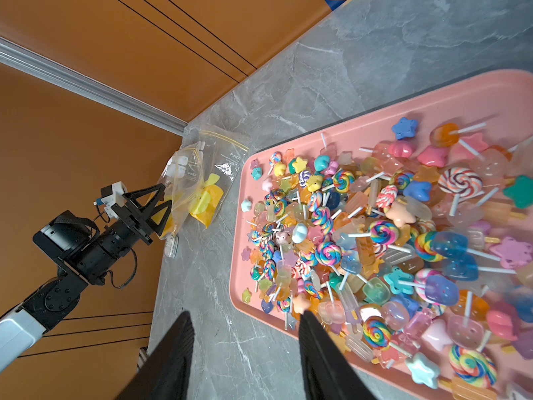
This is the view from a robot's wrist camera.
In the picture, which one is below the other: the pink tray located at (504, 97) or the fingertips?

The fingertips

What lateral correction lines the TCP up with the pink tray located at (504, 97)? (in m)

Right 0.226 meters

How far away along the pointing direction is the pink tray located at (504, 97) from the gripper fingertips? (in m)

Approximately 0.151 meters

